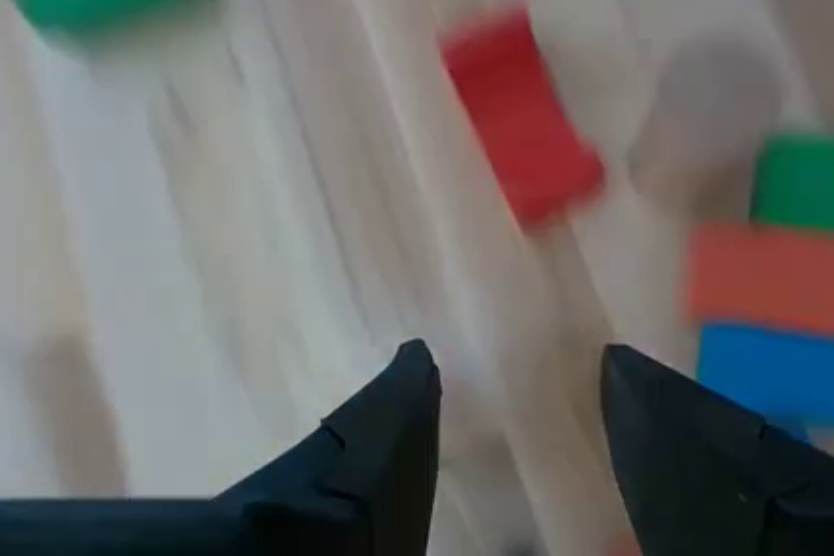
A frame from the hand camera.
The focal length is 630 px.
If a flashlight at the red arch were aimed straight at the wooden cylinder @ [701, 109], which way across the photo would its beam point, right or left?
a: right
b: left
a
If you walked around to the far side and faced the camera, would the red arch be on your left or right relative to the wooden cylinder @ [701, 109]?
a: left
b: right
b
